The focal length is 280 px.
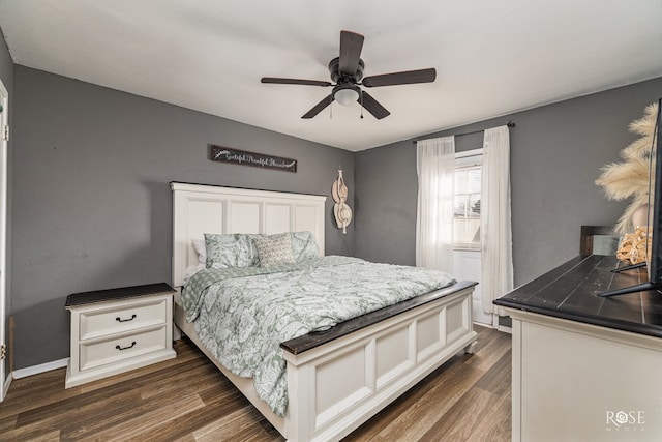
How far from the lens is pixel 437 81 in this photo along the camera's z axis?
8.23ft

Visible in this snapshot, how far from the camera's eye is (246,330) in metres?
1.72

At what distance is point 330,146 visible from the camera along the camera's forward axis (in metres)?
4.62

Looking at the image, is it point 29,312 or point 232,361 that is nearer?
point 232,361

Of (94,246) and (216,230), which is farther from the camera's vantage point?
(216,230)

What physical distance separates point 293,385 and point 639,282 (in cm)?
159

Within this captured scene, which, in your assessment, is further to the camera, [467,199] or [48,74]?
[467,199]

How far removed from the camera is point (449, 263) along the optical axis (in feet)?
12.0

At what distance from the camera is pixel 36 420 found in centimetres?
173

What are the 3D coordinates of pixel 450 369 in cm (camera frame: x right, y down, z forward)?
(101, 125, 237)

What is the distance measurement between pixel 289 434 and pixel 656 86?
153 inches

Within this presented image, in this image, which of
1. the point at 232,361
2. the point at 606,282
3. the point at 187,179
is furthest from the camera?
the point at 187,179

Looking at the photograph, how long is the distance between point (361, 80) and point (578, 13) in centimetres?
136

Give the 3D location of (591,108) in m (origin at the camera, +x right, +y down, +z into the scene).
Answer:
(2.55, -1.10, 2.74)

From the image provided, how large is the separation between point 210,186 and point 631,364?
131 inches

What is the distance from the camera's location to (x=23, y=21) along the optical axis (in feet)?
5.82

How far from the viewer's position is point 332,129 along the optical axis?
3850mm

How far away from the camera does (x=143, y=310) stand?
242 cm

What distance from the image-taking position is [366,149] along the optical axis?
4.81 metres

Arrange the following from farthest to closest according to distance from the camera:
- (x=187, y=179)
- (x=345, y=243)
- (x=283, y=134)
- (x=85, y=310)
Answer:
1. (x=345, y=243)
2. (x=283, y=134)
3. (x=187, y=179)
4. (x=85, y=310)

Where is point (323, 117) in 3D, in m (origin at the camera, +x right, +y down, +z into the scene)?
(-0.09, -1.25, 3.38)

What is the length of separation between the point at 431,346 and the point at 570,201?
213 centimetres

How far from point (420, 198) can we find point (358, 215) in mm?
1309
